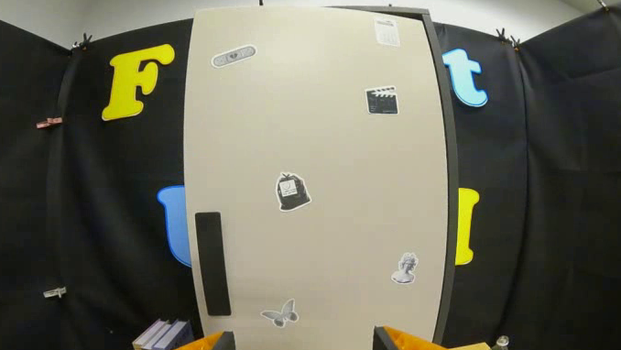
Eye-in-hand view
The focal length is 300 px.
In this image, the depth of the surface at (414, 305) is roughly 38 centimetres.
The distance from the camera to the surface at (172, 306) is 81 centimetres.
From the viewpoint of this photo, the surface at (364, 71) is 39 centimetres away.
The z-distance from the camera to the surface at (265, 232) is 35 centimetres.
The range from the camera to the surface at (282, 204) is 36 centimetres.
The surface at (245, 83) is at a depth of 36 centimetres.
